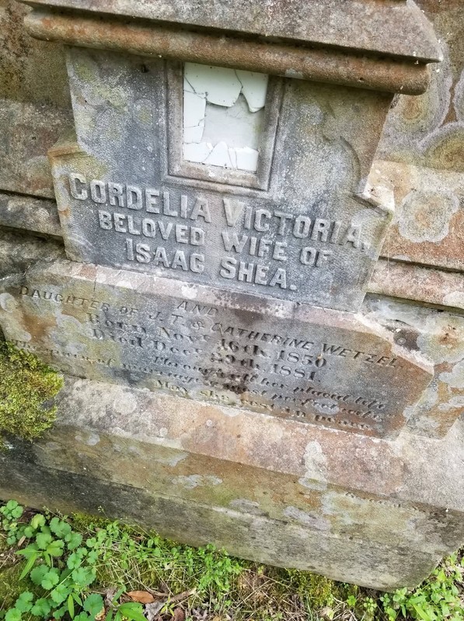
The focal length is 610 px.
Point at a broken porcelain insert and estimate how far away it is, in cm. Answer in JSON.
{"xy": [223, 116], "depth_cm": 87.8}
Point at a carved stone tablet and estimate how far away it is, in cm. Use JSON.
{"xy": [221, 177], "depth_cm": 92.5}
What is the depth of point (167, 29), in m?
0.777
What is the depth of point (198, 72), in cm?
84.2
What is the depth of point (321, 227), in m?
0.951
